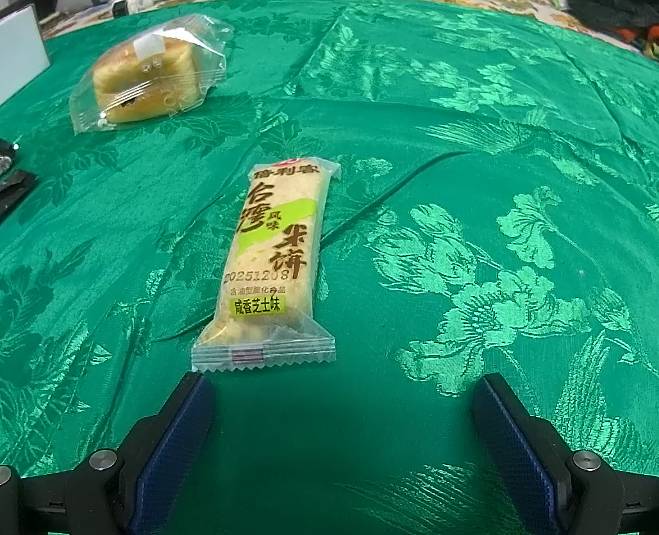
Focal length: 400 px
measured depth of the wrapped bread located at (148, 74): 21 cm
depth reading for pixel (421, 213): 16 cm
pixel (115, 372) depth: 12 cm
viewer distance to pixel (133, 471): 7 cm
